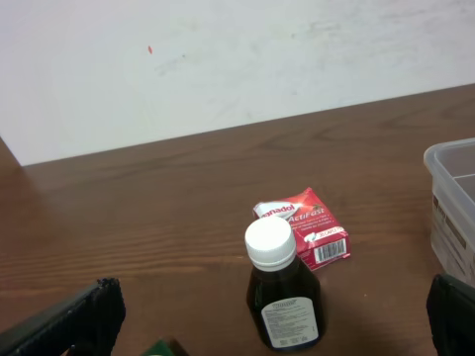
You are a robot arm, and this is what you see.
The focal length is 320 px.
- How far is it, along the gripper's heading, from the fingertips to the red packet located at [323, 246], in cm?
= 16.5
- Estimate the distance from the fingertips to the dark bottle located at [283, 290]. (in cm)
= 11.8
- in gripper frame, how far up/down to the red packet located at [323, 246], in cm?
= down: 11.2
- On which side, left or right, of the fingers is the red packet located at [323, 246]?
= right
